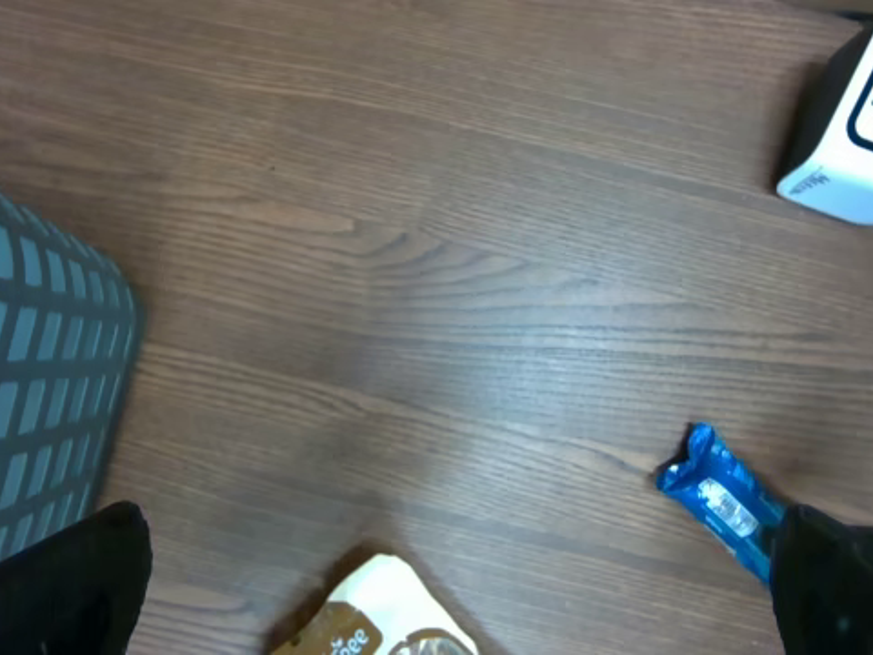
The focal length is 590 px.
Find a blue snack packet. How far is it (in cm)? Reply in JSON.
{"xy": [706, 479], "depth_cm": 42.4}
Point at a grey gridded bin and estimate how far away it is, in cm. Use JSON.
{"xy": [2, 306], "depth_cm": 24.2}
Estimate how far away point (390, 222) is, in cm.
44.4
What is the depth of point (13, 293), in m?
0.248
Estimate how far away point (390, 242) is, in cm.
44.3
